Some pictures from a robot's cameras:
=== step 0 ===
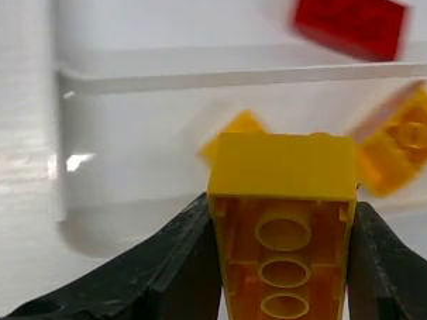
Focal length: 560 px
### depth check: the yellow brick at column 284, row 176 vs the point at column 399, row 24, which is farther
The point at column 399, row 24 lies farther out.

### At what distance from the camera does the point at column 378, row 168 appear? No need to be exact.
Close to 28 cm.

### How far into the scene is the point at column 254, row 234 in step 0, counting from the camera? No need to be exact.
It's 13 cm away.

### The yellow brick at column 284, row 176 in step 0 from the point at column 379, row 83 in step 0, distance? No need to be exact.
They're about 21 cm apart.

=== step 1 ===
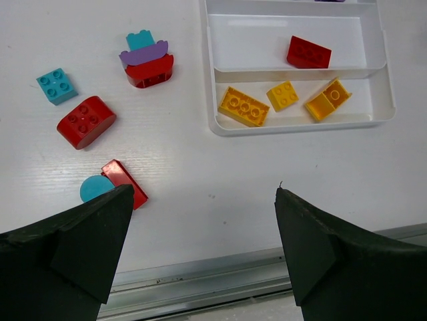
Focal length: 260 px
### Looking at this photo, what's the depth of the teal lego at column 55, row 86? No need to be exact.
Maybe 31 cm.

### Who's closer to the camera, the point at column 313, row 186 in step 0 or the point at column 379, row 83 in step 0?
the point at column 313, row 186 in step 0

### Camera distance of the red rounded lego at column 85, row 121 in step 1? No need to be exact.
Its depth is about 30 cm.

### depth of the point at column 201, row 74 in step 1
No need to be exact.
It's roughly 37 cm from the lens.

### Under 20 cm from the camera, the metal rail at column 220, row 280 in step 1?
no

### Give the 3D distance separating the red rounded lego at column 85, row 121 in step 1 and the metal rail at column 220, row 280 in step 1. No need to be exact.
About 27 cm, straight-line.

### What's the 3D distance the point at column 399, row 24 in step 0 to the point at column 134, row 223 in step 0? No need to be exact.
The distance is about 17 cm.

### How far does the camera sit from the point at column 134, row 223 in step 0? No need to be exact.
Approximately 28 cm.

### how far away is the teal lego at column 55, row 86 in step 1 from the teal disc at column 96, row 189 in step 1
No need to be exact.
Looks like 13 cm.

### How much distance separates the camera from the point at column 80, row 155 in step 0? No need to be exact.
Estimated at 27 cm.

